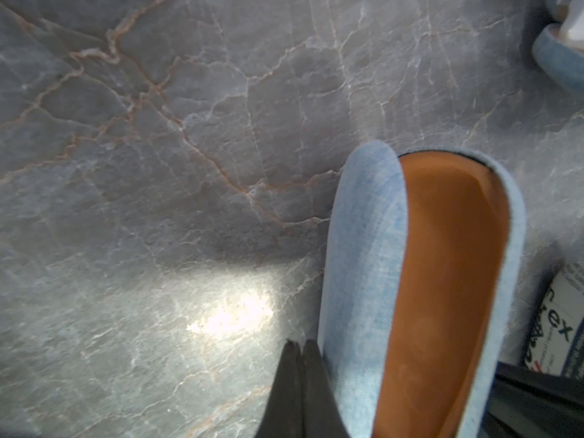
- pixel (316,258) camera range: 0.13 meters
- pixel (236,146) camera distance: 0.10 meters
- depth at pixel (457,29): 0.11 meters
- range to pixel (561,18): 0.11 meters
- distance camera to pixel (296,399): 0.07 meters
